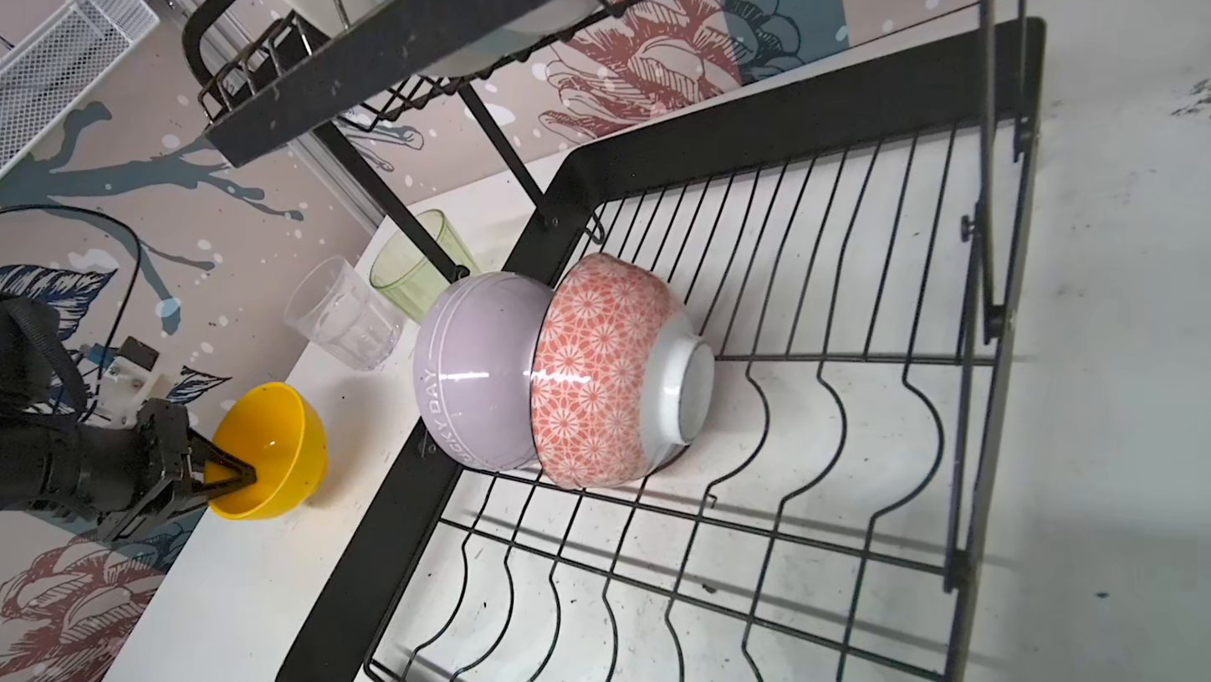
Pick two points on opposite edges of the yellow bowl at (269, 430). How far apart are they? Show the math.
Actual span ~ 11.6 cm
Opposite edges: (269, 383), (269, 517)
Span in pixels = 517 - 383 = 134 px
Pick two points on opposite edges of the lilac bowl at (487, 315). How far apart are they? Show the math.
Actual span ~ 10.1 cm
Opposite edges: (467, 465), (489, 272)
Span in pixels = sqrt((489 - 467)**2 + (465 - 272)**2) = 194 px
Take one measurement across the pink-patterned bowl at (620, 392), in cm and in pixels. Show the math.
Actual span ~ 9.5 cm
Opposite edges: (614, 483), (630, 264)
Span in pixels = sqrt((630 - 614)**2 + (483 - 264)**2) = 220 px
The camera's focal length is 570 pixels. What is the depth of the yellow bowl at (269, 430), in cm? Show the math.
Depth = focal length * actual span / span in pixels = 570 * 11.6 / 134 = 49.3 cm
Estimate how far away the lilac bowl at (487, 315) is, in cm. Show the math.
Depth = focal length * actual span / span in pixels = 570 * 10.1 / 194 = 29.7 cm
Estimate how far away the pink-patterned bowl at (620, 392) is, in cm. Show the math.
Depth = focal length * actual span / span in pixels = 570 * 9.5 / 220 = 24.6 cm
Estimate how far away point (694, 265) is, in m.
0.374
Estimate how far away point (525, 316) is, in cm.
29.8
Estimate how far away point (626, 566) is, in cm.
29.5
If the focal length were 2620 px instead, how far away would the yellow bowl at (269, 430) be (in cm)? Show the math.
Depth = focal length * actual span / span in pixels = 2620 * 11.6 / 134 = 226.8 cm
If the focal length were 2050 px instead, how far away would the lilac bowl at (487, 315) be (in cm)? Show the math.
Depth = focal length * actual span / span in pixels = 2050 * 10.1 / 194 = 106.7 cm
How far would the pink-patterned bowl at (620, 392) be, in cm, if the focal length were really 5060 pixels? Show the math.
Depth = focal length * actual span / span in pixels = 5060 * 9.5 / 220 = 218.5 cm
